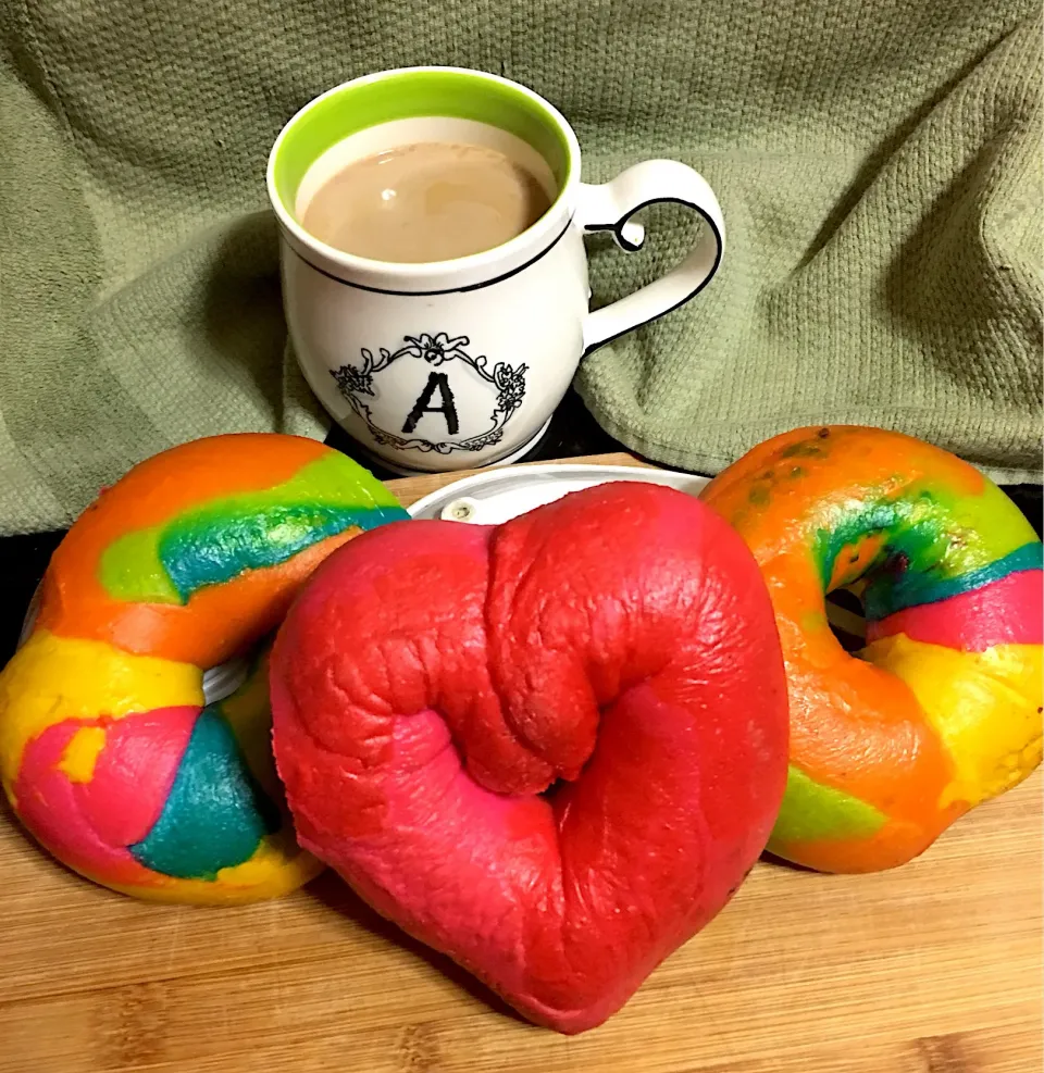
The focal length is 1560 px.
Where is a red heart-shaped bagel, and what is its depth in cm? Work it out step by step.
Position in the image: (527, 713)
Edges: (271, 678), (780, 787)
Size in the image = √((780 - 271)² + (787 - 678)²) = 521 px
Real size ≈ 11.4 cm
Depth = focal length × real size / size in the image = 1560 × 11.4 / 521 = 34.1 cm
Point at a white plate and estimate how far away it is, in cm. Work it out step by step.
Position in the image: (534, 490)
Edges: (408, 508), (706, 477)
Size in the image = √((706 - 408)² + (508 - 477)²) = 300 px
Real size ≈ 8.6 cm
Depth = focal length × real size / size in the image = 1560 × 8.6 / 300 = 44.7 cm
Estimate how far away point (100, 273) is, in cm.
49.3
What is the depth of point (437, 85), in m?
0.427
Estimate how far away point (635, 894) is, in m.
0.342
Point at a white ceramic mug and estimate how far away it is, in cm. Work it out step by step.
Position in the image: (476, 306)
Edges: (300, 364), (675, 162)
Size in the image = √((675 - 300)² + (364 - 162)²) = 426 px
Real size ≈ 11.6 cm
Depth = focal length × real size / size in the image = 1560 × 11.6 / 426 = 42.5 cm
